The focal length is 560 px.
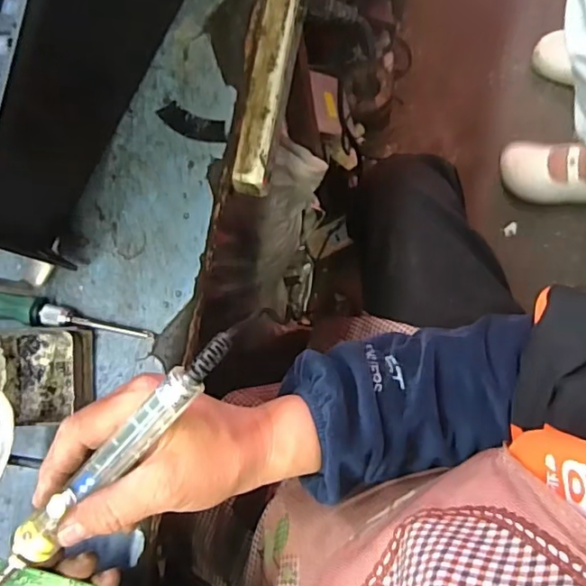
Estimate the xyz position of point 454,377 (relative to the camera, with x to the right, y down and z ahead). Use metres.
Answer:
(0.108, 0.057, 0.368)

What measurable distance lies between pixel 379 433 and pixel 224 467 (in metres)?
0.100

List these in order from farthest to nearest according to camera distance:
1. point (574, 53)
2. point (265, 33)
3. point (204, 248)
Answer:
point (574, 53)
point (265, 33)
point (204, 248)

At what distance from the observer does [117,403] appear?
32.1cm

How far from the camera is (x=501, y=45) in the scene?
4.017ft

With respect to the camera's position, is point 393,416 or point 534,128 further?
point 534,128

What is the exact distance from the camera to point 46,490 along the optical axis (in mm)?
310

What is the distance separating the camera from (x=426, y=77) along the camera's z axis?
125.4 cm

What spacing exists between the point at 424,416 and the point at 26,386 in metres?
0.287

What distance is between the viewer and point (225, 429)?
13.21 inches

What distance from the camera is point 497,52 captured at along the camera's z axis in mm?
1227

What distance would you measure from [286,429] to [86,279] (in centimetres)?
19.2

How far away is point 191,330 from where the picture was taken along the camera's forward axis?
1.361 ft

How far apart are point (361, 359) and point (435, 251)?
0.303 meters

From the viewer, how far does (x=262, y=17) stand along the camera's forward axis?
0.453 m

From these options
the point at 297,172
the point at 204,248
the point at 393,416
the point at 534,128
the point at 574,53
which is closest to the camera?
the point at 393,416

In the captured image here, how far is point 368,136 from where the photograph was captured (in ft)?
4.190

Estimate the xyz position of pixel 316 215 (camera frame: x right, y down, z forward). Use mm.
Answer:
(49, -155, 1143)

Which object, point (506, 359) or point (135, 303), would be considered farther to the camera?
point (135, 303)

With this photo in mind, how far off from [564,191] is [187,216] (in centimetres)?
93.7

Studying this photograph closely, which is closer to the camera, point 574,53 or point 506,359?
point 506,359

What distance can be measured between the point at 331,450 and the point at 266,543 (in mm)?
154

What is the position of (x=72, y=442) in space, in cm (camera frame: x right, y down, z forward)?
(-12.4, 8.5, 31.0)
